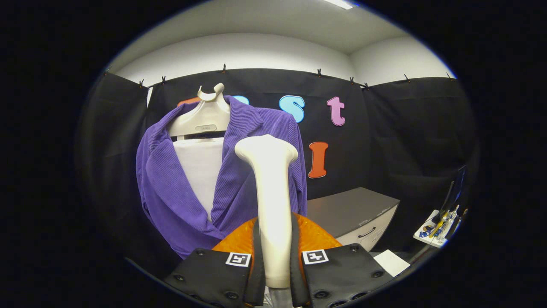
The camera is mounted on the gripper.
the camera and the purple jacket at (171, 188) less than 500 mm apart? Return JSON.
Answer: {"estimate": true}
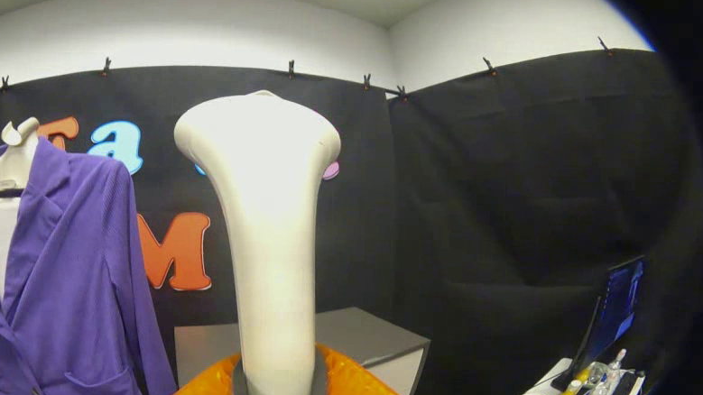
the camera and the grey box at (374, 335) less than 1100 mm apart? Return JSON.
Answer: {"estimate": true}
